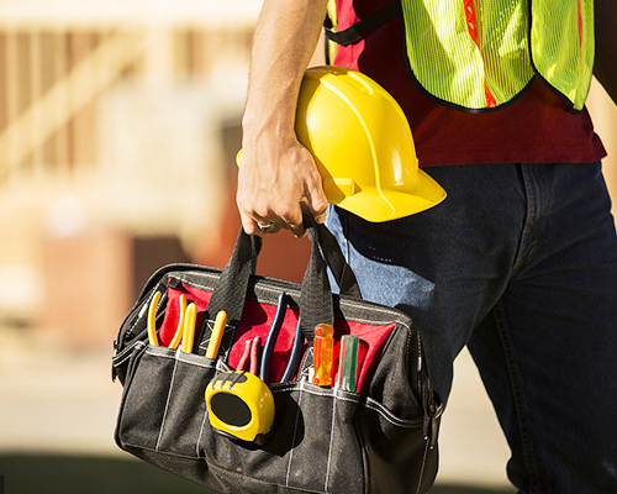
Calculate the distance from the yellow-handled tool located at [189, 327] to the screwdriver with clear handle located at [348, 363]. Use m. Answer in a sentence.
They're about 0.2 m apart.
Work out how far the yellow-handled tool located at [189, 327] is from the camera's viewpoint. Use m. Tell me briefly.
Around 1.3 m.
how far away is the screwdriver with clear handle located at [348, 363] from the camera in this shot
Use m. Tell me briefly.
Around 1.2 m.
